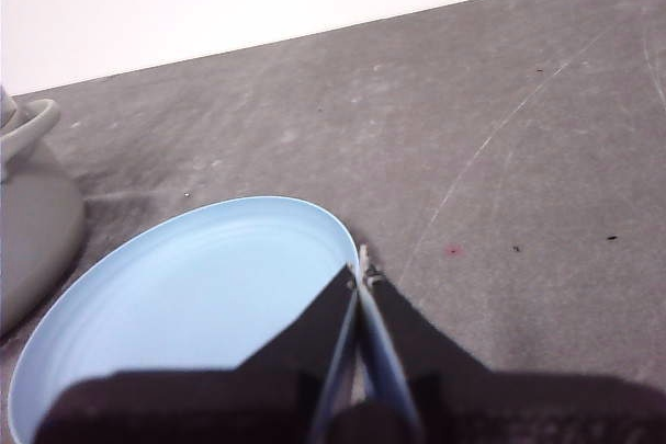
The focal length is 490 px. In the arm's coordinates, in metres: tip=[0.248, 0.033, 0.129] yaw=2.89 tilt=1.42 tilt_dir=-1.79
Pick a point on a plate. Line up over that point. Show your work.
Plate: at (193, 295)
Going straight down, the gripper lands: below the image
Gap right in the image ~ -0.132 m
Gap up in the image ~ 0.136 m
Image right, in the arm's axes = (cos(yaw), sin(yaw)) = (cos(2.89), sin(2.89)) = (-0.969, 0.249)
Image up, in the arm's axes = (-sin(yaw), cos(yaw)) = (-0.249, -0.969)
Move = gap right * image right + gap up * image up = -0.132 * (-0.969, 0.249) + 0.136 * (-0.249, -0.969) = (0.094, -0.165) m
New position = tip + move = (0.248, 0.033) + (0.094, -0.165) = (0.342, -0.132) m
Length of the move = sqrt(0.094**2 + (-0.165)**2) = 0.190 m
Lined up before moving (within 0.02 m)? 0.190 >= 0.02, so no
